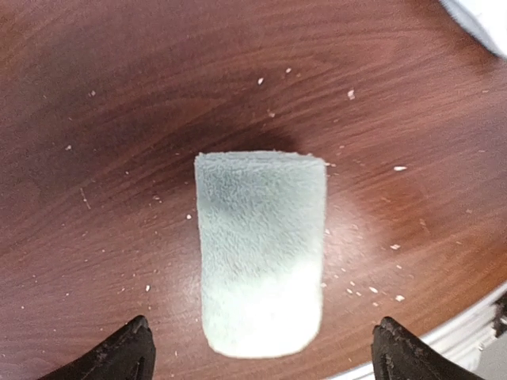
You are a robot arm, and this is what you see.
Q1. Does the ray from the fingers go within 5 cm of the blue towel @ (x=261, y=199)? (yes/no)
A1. Yes.

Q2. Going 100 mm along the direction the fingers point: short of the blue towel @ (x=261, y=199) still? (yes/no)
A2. No.

